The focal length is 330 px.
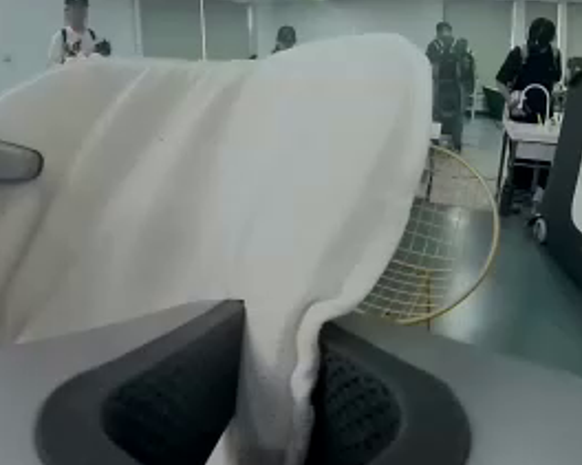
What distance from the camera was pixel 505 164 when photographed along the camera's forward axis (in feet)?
8.19

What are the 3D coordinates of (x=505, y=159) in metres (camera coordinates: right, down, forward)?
(1.770, -0.510, 2.472)

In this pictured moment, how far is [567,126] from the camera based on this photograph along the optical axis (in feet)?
4.55

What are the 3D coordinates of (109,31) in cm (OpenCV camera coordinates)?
(-255.4, -268.2, 365.3)

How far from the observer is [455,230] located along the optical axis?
1.93 meters

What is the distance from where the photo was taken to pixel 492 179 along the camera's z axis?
3.18m

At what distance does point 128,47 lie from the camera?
403.7 centimetres

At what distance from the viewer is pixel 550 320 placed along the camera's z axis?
1.21m

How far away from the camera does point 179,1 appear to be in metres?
4.52

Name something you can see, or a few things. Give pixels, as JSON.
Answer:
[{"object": "cushion", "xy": [192, 181]}]

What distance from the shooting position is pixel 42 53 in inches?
117.76
